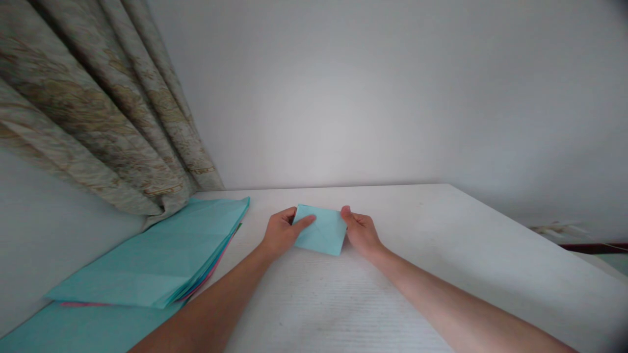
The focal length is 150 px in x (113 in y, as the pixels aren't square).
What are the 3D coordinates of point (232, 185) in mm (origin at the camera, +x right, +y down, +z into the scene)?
(-295, 72, 580)

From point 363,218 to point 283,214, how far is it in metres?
0.154

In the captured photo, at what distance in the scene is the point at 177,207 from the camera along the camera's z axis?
0.415 metres

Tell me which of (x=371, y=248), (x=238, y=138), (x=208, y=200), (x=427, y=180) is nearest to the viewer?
(x=371, y=248)

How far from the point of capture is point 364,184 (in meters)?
0.544

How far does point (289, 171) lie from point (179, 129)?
0.350 meters

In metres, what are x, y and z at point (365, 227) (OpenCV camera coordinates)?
(0.101, 0.132, 0.273)

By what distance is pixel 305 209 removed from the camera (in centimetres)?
30.5

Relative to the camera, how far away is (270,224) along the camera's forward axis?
0.280 metres

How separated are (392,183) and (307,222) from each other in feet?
1.315

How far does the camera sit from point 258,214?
1.372ft

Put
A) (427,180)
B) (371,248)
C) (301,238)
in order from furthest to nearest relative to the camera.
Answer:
(427,180), (301,238), (371,248)

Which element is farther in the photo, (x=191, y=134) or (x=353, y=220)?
(x=191, y=134)

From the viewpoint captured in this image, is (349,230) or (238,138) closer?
(349,230)

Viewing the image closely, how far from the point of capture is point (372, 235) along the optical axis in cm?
27.1

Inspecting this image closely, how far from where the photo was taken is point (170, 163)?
0.346 m

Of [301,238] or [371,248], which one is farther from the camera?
[301,238]

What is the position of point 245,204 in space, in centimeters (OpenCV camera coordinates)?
(-18.7, 12.5, 44.4)

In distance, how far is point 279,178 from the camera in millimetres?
582

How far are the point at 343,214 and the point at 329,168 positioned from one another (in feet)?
0.987

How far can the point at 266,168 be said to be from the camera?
626mm

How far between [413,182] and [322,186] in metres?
0.326

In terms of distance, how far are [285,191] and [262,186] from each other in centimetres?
9.2
